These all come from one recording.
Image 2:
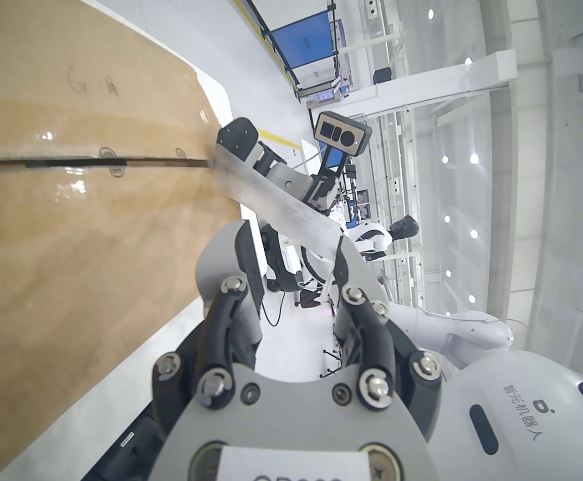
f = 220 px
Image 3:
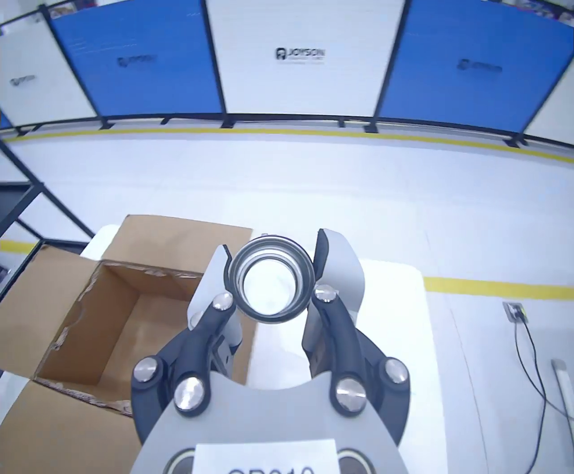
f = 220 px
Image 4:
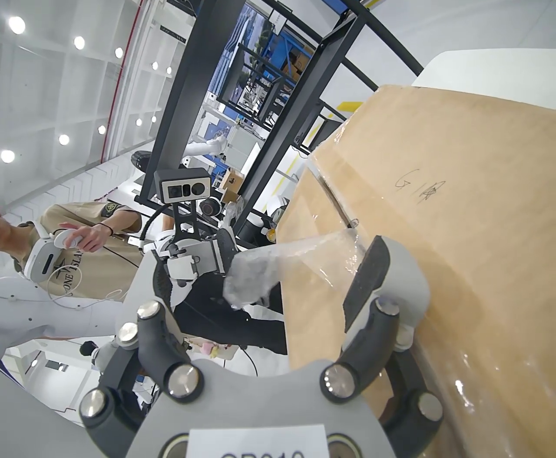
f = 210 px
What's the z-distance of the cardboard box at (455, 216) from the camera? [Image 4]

Roughly 0.105 m

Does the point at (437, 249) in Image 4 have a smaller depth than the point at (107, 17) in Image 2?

Yes

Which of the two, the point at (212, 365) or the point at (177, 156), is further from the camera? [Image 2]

The point at (177, 156)

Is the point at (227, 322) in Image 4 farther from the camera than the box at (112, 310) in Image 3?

Yes

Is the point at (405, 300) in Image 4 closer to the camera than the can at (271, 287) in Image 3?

Yes

